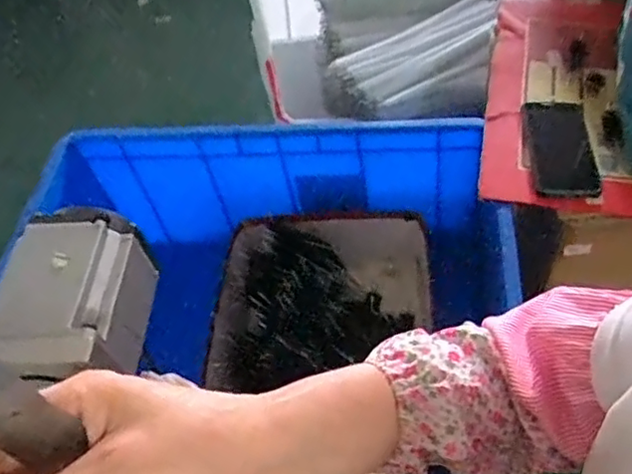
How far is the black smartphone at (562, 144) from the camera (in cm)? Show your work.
Edges: (551, 102), (570, 197)
Real span across the view ≈ 12.5 cm
Apparent span = √((570 − 551)² + (197 − 102)²) = 97 px
Focal length ≈ 620 px
Depth = focal length × real span ÷ apparent span = 620 × 12.5 ÷ 97 = 79.9 cm
